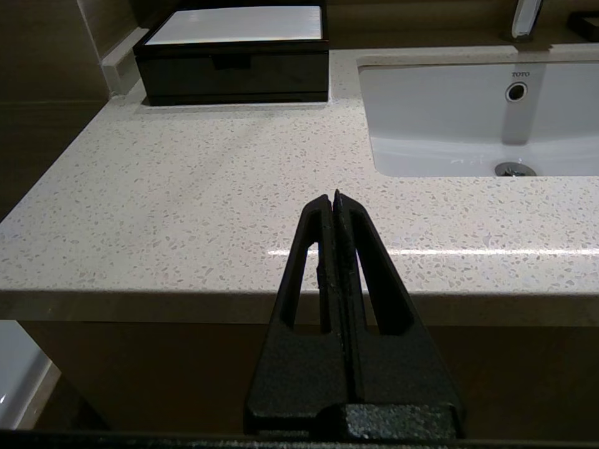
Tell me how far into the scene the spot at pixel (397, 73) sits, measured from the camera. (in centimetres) 55.5 centimetres
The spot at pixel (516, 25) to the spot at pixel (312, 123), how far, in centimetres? 37.7 centimetres
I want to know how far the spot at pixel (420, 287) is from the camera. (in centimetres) 26.7 centimetres
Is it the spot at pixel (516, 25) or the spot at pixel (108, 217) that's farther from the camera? the spot at pixel (516, 25)
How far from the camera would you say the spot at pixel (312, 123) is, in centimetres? 43.7 centimetres
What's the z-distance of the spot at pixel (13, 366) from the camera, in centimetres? 49.2 centimetres
